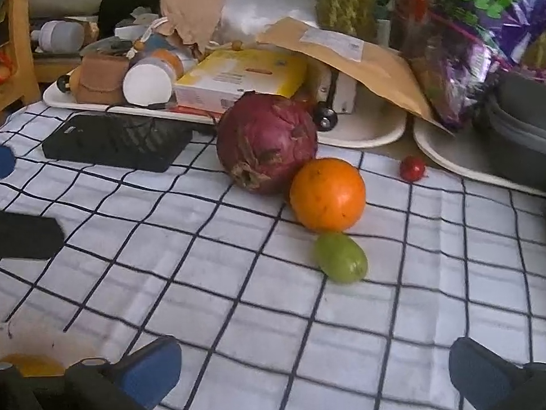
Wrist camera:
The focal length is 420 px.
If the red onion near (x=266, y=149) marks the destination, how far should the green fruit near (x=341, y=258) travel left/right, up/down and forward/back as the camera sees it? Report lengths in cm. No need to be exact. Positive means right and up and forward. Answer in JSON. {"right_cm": -5, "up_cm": 7, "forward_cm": 2}
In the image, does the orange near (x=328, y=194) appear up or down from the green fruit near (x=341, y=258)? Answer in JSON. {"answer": "up"}
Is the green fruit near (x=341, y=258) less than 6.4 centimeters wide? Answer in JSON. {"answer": true}
